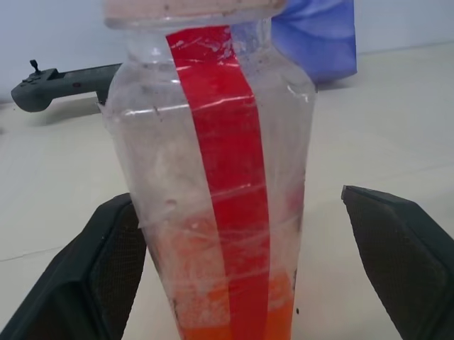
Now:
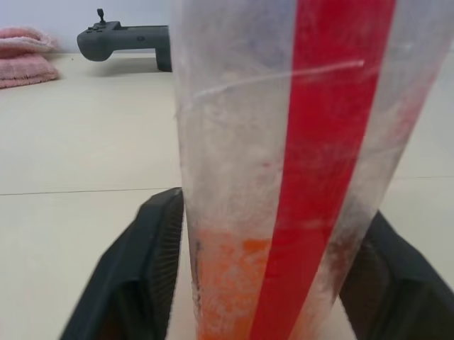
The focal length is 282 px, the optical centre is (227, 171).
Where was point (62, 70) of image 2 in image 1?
[3, 124]
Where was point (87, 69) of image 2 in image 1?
[29, 119]
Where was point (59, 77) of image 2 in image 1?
[1, 132]
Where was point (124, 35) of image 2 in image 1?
[59, 84]
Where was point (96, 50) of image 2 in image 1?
[33, 102]
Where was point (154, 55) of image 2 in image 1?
[95, 95]
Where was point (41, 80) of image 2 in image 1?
out of view
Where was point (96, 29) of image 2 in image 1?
[30, 81]
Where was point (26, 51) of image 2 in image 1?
out of view
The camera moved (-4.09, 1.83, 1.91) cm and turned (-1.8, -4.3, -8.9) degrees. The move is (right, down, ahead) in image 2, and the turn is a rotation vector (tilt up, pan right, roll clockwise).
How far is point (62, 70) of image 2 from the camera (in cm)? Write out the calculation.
In image 1: (3, 124)
Lens distortion: too large to triangulate
Depth by eye ≈ 42.0 cm
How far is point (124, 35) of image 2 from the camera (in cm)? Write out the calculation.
In image 1: (59, 84)
Lens distortion: small
With the camera's turn undone = (59, 84) rotated by (1.8, 4.3, 8.9) degrees = (100, 55)
Parallax in x = 100 - 124 = -24 px
Pixels from centre = 100 - 227 = -127 px
Depth = (focal length * move right - pixels from centre * move ahead) / parallax = (282 * (-4.09) - (-127) * 1.91) / (-24) = (-1153.38 - (-242.57)) / (-24) = -910.81 / (-24) = 38.0 cm
